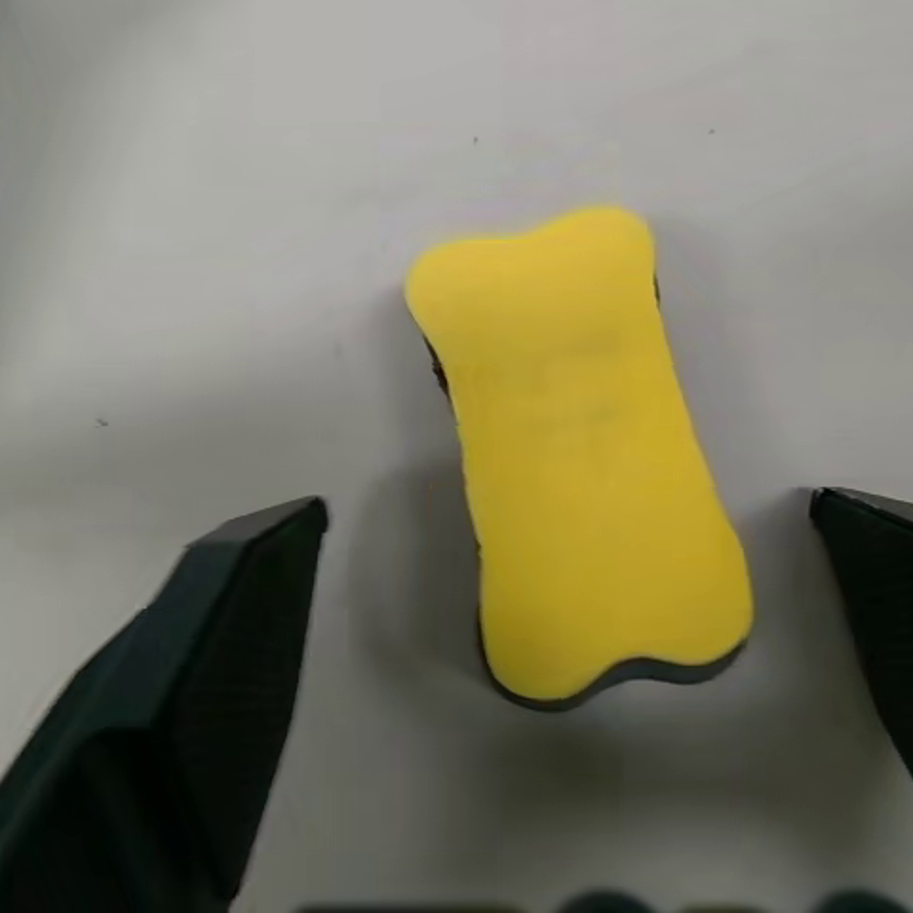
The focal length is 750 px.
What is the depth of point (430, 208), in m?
0.135
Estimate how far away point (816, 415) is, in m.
0.108
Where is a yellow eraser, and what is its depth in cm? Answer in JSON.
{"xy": [588, 446], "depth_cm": 9.6}
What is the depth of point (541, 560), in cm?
9.2
